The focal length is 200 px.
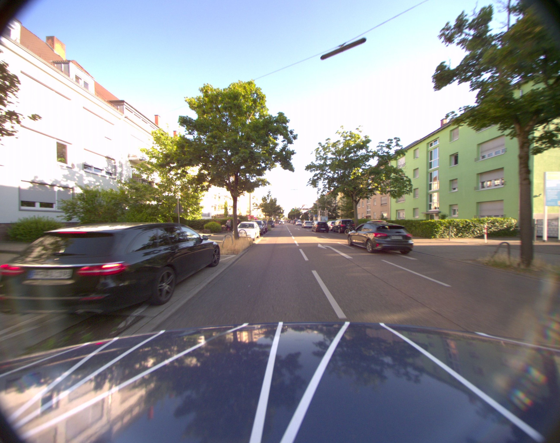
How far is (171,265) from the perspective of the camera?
151 inches

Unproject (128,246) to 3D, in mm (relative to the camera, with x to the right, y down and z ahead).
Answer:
(-2427, 357, 3118)

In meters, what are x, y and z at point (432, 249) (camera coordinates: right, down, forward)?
(7.94, 1.36, 10.29)

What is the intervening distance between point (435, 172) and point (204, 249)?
3037cm

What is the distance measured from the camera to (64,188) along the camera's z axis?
1283cm

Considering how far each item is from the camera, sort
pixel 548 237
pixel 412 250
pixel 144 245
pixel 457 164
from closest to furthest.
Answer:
pixel 144 245
pixel 412 250
pixel 548 237
pixel 457 164

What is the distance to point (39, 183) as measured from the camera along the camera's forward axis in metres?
11.6

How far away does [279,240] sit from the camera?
16.5 m

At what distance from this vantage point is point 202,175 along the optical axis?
11268mm

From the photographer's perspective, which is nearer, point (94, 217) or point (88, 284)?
point (88, 284)

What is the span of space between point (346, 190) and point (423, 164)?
13144 millimetres

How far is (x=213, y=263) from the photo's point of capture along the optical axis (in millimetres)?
6459

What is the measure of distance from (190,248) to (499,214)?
24402 millimetres

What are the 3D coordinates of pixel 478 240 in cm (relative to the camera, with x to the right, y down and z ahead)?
(1338, 113, 1333)

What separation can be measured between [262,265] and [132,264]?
15.5 feet

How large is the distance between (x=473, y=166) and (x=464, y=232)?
8832 mm

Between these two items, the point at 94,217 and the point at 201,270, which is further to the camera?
the point at 94,217

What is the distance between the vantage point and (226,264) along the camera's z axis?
24.4 feet

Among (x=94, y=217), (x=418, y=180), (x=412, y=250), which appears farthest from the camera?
(x=418, y=180)

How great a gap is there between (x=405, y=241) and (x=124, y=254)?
868 cm

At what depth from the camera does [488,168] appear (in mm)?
17611

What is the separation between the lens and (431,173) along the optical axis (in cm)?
2507

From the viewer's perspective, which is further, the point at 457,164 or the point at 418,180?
the point at 418,180
